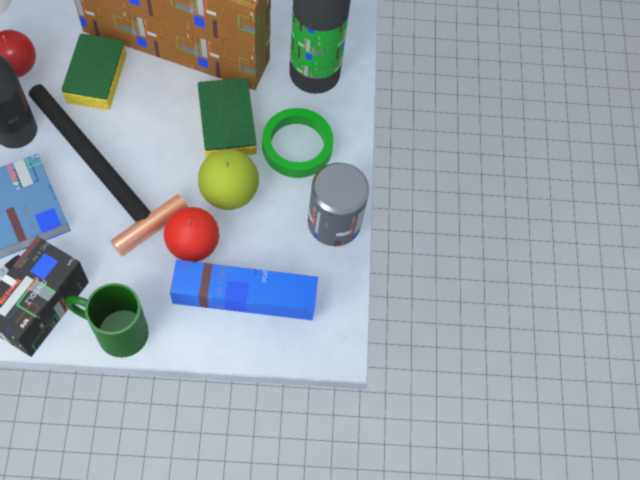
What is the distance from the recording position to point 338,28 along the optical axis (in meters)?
1.244

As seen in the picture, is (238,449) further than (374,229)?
No

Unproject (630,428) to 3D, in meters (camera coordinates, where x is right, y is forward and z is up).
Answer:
(0.683, 2.058, -0.414)

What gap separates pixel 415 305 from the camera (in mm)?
2145

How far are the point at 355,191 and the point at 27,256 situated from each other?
0.418 meters

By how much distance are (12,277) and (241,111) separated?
0.389 meters

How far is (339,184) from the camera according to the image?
1.191 meters

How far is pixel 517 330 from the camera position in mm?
2135

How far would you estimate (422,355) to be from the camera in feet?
6.880

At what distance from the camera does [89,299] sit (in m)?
1.125

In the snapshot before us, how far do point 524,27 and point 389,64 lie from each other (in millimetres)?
388

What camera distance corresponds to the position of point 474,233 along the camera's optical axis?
2.229 m

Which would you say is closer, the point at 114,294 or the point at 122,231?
the point at 114,294

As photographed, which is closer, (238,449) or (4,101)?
(4,101)

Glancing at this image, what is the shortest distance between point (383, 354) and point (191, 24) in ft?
3.390

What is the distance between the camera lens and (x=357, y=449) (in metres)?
2.003

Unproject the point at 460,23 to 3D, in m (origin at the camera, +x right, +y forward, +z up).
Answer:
(0.372, 2.478, 0.573)
